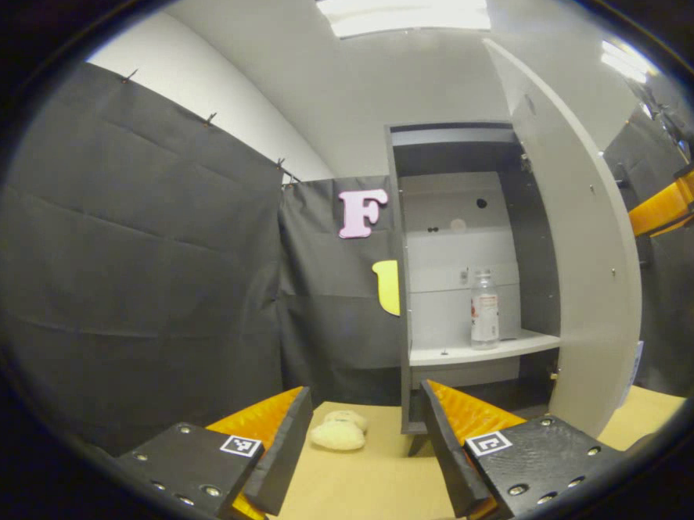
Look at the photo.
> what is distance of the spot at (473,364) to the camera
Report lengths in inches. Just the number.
26.6
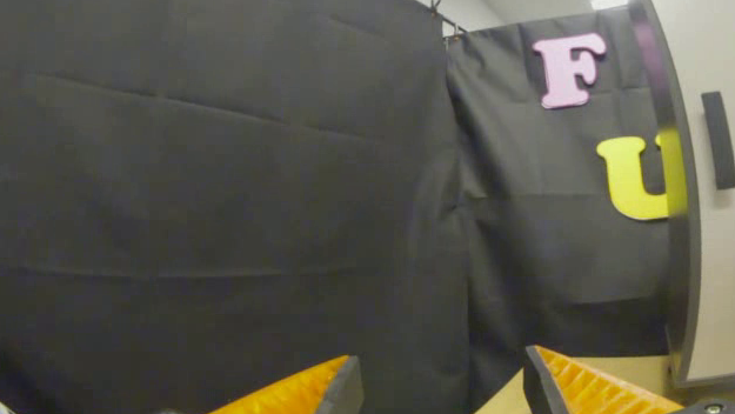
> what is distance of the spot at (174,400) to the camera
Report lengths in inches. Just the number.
24.1
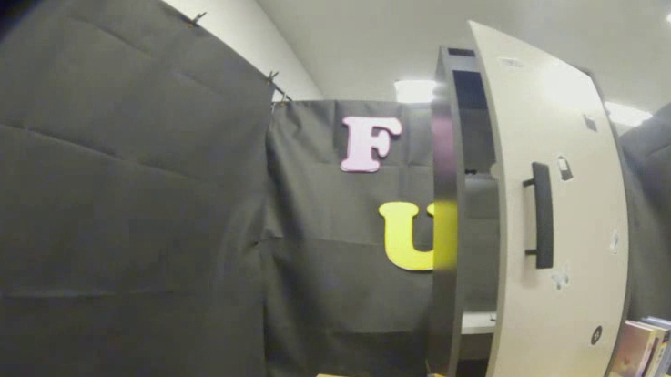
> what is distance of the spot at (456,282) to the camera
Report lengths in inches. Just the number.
17.2
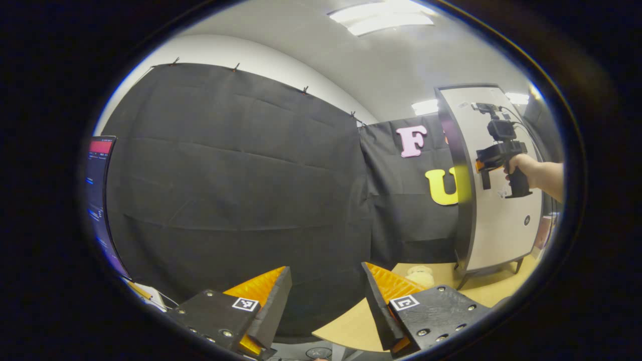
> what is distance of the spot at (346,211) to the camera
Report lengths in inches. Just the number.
43.8
